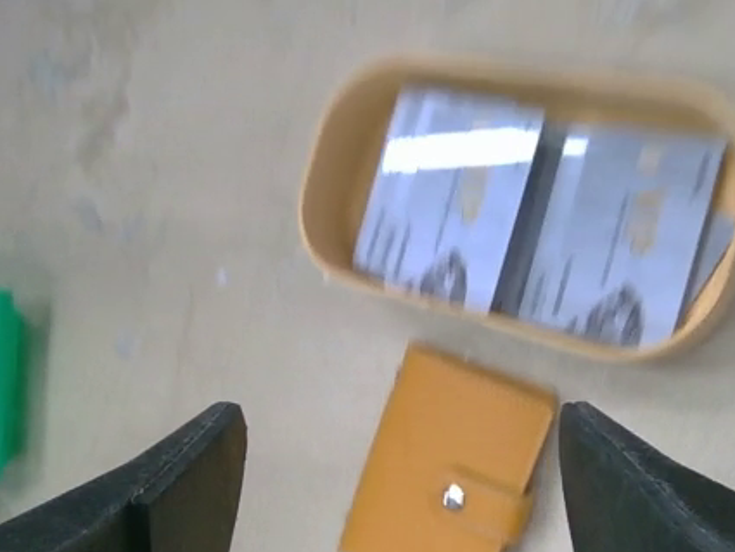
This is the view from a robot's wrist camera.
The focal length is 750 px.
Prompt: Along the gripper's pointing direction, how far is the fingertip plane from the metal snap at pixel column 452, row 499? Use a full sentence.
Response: Along the gripper's pointing direction, the metal snap at pixel column 452, row 499 lies ahead of the fingertips by 6.4 cm.

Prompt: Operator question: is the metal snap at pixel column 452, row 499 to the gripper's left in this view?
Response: No.

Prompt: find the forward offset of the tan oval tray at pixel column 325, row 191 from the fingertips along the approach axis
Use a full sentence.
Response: Moving straight along its axis, the tool tip reaches the level of the tan oval tray at pixel column 325, row 191 after 19.2 cm.

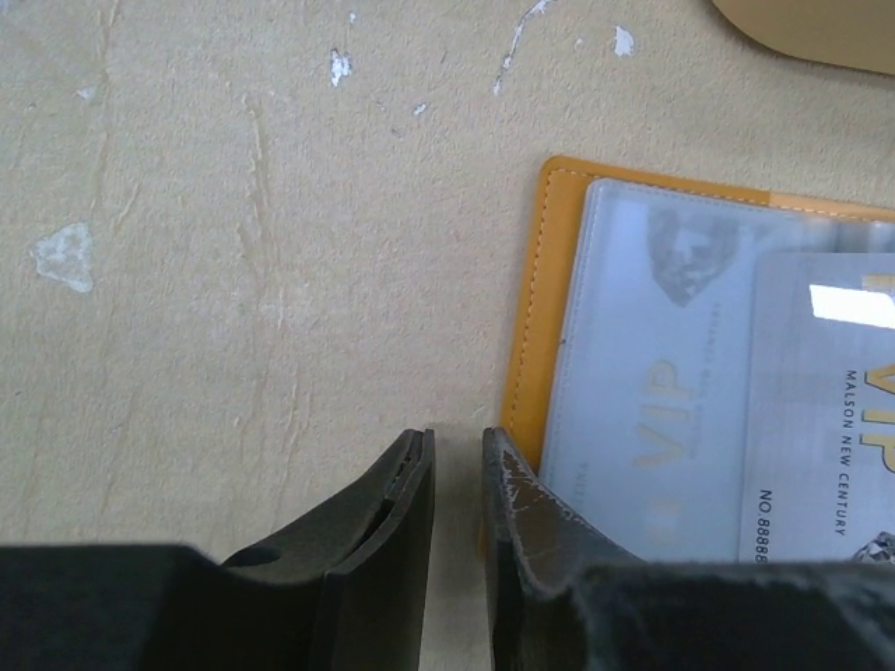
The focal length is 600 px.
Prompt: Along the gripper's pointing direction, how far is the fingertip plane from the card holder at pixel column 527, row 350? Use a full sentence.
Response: Along the gripper's pointing direction, the card holder at pixel column 527, row 350 lies ahead of the fingertips by 2.0 cm.

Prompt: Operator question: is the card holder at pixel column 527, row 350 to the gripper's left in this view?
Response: No.

